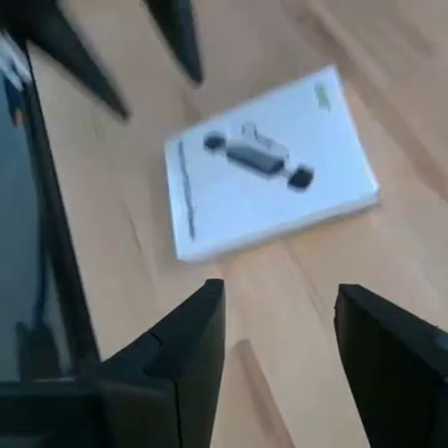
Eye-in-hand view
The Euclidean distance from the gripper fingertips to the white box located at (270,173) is 12.7cm.
